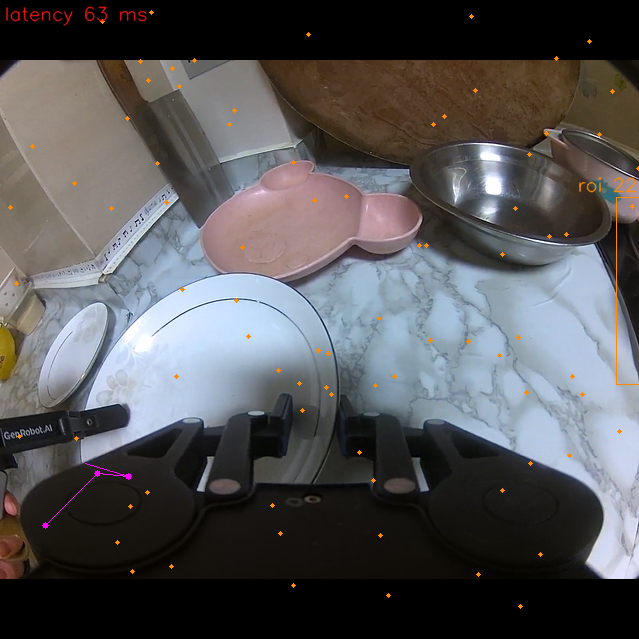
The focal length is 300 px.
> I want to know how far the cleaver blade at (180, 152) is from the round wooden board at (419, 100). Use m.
~0.306 m
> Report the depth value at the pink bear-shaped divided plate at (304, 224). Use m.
~0.293 m
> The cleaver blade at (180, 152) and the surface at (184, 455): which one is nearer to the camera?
The surface at (184, 455)
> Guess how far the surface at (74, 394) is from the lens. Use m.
~0.251 m
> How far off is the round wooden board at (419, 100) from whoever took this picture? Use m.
~0.241 m
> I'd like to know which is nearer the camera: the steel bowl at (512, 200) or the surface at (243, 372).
The surface at (243, 372)
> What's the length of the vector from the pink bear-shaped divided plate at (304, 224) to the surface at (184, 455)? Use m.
~0.268 m
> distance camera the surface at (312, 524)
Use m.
~0.047 m
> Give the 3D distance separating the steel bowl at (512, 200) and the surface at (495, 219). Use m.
~0.033 m
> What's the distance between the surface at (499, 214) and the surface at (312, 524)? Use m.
~0.306 m
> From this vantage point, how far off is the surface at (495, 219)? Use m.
~0.236 m
